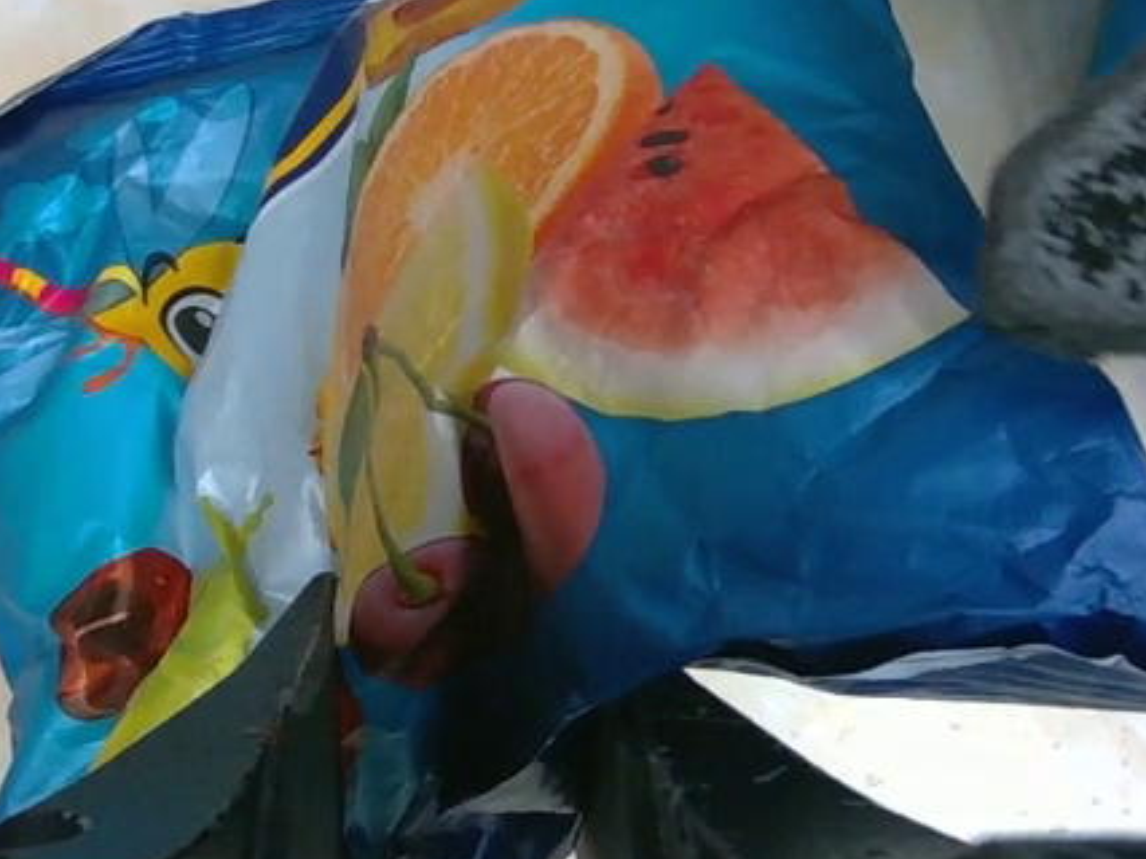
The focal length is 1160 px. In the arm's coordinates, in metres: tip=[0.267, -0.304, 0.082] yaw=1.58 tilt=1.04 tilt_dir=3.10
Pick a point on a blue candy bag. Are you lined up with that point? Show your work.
Blue candy bag: pixel (610, 395)
Spot straight below the gripper: (467, 612)
Offset right in the image: about 0.008 m
Offset up in the image: about 0.017 m
Image right, in the arm's axes = (cos(yaw), sin(yaw)) = (cos(1.58), sin(1.58)) = (-0.009, 1.000)
Image up, in the arm's axes = (-sin(yaw), cos(yaw)) = (-1.000, -0.009)
Move = offset right * image right + offset up * image up = 0.008 * (-0.009, 1.000) + 0.017 * (-1.000, -0.009) = (-0.017, 0.008) m
Target = tip + move = (0.267, -0.304) + (-0.017, 0.008) = (0.250, -0.296) m
Length of the move = sqrt((-0.017)^2 + 0.008^2) = 0.019 m
Lined up (within 0.02 m)? 0.019 < 0.02, so yes
